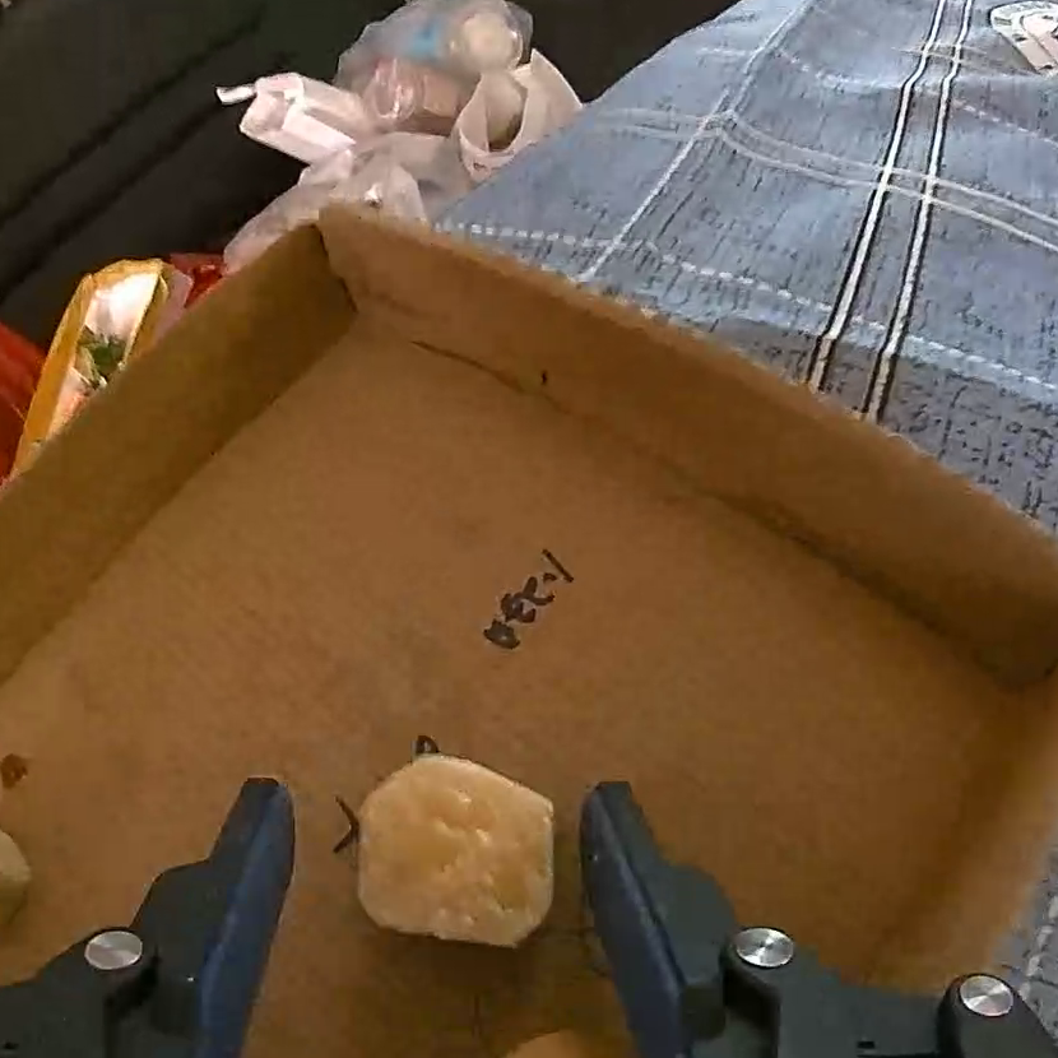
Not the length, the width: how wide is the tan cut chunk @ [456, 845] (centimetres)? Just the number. 2.9
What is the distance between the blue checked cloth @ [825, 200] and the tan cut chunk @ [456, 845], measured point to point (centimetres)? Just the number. 21.8
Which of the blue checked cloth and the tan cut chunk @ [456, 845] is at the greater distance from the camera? blue checked cloth
